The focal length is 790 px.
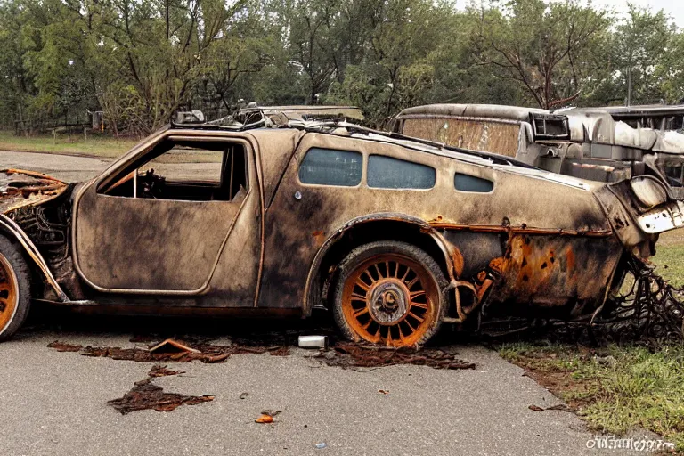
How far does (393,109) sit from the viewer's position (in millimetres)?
36156

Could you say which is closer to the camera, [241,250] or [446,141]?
[241,250]

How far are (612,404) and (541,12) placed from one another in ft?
115

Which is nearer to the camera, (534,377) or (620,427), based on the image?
(620,427)

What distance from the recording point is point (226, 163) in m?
6.38

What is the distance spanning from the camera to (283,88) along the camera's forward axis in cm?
4769

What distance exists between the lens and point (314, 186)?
212 inches

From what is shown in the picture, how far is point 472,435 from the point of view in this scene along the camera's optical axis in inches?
156

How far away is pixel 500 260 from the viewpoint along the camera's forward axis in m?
5.29

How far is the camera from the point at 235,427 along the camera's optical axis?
4.00 meters

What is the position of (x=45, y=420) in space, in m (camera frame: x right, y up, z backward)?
(-1.53, -0.99, -4.07)

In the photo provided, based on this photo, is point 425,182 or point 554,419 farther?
point 425,182

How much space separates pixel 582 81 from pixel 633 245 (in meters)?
38.1

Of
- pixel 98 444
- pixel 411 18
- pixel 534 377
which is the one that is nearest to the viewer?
pixel 98 444

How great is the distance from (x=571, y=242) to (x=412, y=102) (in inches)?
1258

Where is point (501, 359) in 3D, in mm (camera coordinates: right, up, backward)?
(1073, -882, -5301)

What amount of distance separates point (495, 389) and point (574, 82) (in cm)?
3790

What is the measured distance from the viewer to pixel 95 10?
35.2 meters

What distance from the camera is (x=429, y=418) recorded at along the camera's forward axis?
419cm

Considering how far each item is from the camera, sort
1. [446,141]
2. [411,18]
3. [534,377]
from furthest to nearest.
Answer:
1. [411,18]
2. [446,141]
3. [534,377]

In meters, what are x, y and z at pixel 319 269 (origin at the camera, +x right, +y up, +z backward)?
(-0.15, -0.28, -5.38)

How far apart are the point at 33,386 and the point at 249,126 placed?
93.3 inches

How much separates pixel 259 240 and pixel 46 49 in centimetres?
3856
